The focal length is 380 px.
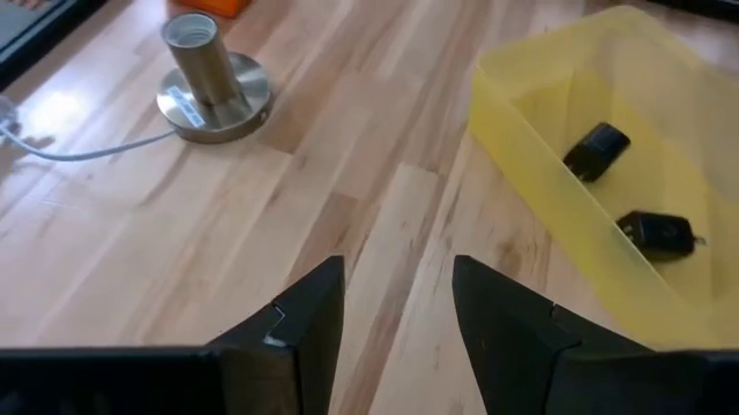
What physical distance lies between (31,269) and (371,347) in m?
0.255

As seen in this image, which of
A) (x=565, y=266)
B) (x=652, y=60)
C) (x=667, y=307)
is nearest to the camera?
(x=667, y=307)

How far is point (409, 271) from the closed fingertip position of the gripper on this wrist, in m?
0.188

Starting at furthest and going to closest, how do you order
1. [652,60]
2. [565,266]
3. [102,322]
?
[652,60], [565,266], [102,322]

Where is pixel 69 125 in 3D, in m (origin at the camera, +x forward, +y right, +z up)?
(0.330, -0.270, 0.077)

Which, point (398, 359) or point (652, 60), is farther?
point (652, 60)

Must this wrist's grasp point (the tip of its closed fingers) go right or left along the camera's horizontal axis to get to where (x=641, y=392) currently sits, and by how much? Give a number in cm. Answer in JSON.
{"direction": "right", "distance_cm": 2.1}

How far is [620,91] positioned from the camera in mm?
387

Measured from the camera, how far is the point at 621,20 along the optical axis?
13.93 inches

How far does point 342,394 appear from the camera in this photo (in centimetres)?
25.3

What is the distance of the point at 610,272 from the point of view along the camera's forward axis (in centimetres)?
26.5

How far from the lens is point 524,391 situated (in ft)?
0.221

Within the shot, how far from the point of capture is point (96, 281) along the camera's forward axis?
271mm

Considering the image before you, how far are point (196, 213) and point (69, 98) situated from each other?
7.12 inches

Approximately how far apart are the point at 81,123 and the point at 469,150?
0.351 m

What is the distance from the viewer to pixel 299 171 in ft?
1.071

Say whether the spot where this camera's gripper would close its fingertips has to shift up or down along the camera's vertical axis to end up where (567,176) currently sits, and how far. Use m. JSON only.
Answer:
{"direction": "up", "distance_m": 0.043}

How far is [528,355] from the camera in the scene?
6.5 cm

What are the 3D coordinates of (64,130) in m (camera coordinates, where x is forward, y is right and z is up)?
(0.327, -0.272, 0.071)

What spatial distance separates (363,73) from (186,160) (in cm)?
19.0

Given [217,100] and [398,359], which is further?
[217,100]

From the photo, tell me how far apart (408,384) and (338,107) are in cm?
24.9

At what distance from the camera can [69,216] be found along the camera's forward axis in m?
0.291

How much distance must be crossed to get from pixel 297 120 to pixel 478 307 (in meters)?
0.300

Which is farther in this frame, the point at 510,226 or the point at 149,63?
the point at 149,63

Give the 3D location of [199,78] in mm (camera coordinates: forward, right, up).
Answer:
(303, -141, 108)

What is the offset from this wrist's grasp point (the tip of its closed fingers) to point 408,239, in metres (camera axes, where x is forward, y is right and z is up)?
(0.196, 0.019, -0.004)
